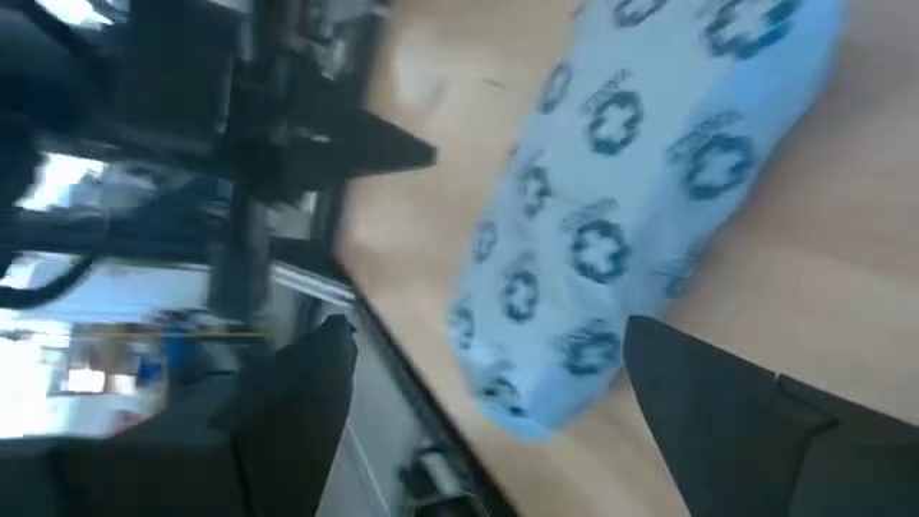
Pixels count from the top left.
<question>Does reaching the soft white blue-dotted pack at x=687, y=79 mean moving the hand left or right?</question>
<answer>Right</answer>
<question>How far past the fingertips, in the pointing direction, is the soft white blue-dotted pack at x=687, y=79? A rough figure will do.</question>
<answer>2 in</answer>
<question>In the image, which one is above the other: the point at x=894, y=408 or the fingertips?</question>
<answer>The fingertips</answer>
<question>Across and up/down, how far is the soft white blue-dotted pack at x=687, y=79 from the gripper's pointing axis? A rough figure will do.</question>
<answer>Right: 2 in, up: 2 in</answer>
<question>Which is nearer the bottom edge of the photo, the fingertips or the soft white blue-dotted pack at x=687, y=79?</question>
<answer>The fingertips</answer>
